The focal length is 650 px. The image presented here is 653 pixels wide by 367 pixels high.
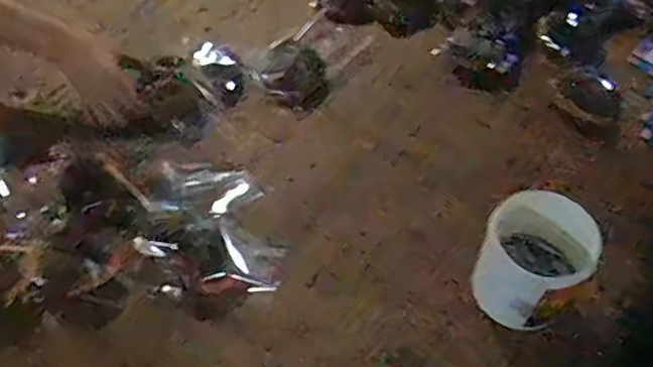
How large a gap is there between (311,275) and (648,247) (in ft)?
1.17

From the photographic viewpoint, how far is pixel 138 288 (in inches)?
28.72

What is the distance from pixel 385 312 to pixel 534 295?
0.16 m

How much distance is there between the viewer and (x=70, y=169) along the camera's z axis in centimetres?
77.2

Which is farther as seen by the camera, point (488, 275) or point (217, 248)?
point (217, 248)

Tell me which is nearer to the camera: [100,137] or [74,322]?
[74,322]

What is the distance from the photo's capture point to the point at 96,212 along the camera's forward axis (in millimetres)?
746

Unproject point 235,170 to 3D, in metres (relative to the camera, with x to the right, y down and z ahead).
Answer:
(-0.112, -0.015, 0.795)

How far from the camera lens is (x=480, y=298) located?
2.275 ft

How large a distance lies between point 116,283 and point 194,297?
8.8 cm

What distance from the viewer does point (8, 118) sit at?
2.555ft

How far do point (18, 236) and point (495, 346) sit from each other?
1.772ft

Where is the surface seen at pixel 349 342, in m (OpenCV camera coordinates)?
(0.026, 0.179, 0.731)

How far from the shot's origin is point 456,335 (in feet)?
2.30

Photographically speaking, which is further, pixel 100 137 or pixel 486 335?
pixel 100 137

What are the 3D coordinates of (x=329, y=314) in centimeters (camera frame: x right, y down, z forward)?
(0.3, 15.0, 74.5)

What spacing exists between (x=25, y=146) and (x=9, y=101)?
5.58 inches

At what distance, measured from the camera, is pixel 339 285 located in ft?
2.45

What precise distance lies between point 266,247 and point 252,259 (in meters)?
0.02

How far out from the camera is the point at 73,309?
0.70 m

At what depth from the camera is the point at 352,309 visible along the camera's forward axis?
74.0 cm
